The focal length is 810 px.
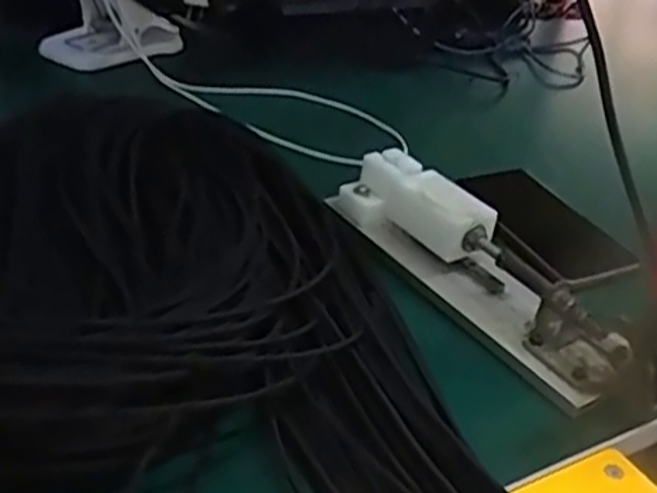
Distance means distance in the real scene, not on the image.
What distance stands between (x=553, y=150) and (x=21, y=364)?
0.926 meters

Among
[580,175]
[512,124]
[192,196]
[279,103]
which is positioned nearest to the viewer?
[192,196]

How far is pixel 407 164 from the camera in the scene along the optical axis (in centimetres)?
60.2

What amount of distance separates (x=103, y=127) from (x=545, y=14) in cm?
76.9

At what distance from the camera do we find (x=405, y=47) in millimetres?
998

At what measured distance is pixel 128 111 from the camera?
655 millimetres

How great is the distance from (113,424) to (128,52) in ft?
1.962

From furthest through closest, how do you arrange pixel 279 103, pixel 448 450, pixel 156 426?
pixel 279 103 > pixel 448 450 > pixel 156 426

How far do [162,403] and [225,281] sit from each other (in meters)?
0.116

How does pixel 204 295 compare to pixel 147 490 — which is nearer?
pixel 147 490

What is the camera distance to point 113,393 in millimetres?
367

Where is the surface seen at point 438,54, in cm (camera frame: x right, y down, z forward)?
(13.8, -24.2, 101.6)

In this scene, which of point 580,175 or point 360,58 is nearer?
point 360,58

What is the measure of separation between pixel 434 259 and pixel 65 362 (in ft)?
0.944

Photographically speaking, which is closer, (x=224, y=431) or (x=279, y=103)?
(x=224, y=431)

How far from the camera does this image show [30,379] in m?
0.351

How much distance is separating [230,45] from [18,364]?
69.9 centimetres

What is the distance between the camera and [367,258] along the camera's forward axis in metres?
0.588

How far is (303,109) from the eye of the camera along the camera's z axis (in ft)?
2.720

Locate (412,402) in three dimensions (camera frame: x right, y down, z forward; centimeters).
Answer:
(4.7, 8.6, 44.7)

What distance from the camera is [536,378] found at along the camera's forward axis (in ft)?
1.609

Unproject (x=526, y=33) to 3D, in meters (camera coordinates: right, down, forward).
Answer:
(0.277, -0.298, 1.123)

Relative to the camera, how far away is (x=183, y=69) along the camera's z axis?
0.958m
